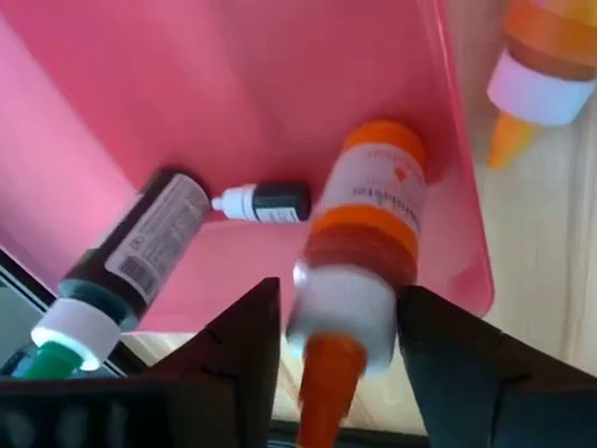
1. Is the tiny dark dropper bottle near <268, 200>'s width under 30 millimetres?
Yes.
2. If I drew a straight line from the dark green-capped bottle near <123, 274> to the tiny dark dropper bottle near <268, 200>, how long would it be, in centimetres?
6.7
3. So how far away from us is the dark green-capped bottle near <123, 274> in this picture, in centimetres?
15.8
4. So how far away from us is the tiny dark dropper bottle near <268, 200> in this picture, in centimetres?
18.2
